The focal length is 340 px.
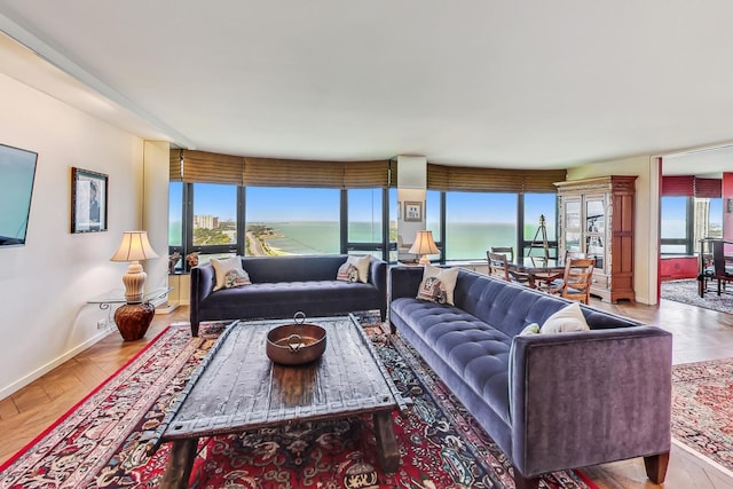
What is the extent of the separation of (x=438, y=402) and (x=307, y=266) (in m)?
2.87

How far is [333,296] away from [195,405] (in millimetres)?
2568

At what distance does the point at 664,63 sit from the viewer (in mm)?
2256

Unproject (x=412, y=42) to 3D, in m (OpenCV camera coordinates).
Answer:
(0.28, -1.22, 2.04)

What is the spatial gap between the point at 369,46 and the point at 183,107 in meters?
2.06

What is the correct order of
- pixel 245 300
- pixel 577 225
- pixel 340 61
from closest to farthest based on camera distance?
pixel 340 61, pixel 245 300, pixel 577 225

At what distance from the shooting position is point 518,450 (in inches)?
58.2

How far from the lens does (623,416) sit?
60.5 inches

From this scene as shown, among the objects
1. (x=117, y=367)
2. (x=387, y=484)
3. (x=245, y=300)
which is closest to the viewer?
(x=387, y=484)

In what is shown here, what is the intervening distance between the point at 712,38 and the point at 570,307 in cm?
177

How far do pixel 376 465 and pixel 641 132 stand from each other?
4.55 m

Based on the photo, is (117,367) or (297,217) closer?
(117,367)

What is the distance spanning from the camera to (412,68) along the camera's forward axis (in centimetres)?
237

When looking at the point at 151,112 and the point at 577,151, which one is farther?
the point at 577,151

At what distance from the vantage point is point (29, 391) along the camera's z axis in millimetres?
2525

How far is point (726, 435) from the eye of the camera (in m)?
2.00

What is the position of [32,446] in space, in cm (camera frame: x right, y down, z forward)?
(-187, 113, 189)

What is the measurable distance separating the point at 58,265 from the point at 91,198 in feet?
2.49

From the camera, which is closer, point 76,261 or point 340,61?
point 340,61

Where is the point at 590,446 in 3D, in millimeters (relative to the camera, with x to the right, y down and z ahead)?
(1003, 903, 1512)

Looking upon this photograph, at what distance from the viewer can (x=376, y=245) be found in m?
5.93

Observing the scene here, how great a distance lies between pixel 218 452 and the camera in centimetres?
183

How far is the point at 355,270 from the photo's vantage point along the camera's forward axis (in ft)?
14.9
